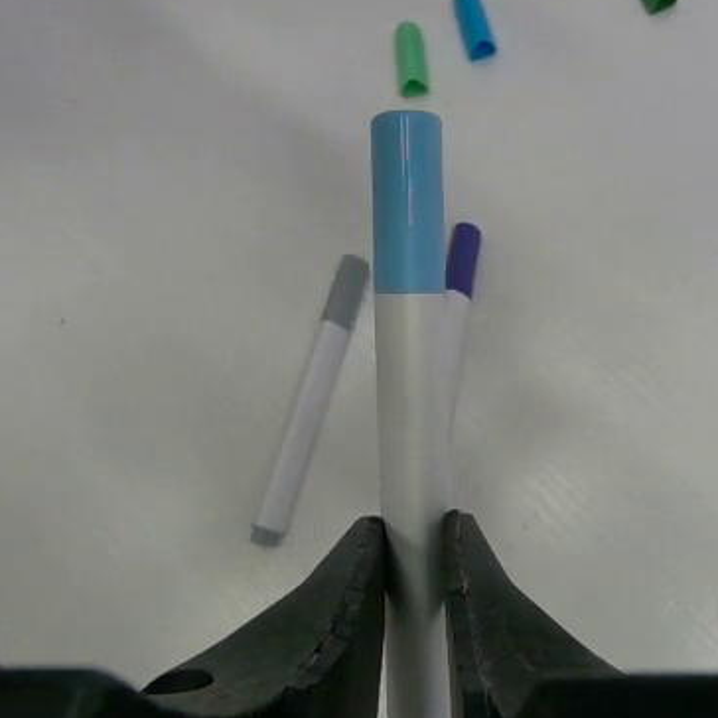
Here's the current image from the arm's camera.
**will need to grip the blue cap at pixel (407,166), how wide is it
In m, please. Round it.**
0.01

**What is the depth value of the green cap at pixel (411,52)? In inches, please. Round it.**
13

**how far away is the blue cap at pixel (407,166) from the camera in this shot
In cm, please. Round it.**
13

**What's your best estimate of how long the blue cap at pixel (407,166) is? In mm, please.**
29

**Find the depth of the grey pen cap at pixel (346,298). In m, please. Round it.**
0.32

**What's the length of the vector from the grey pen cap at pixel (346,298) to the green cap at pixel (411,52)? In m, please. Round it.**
0.12

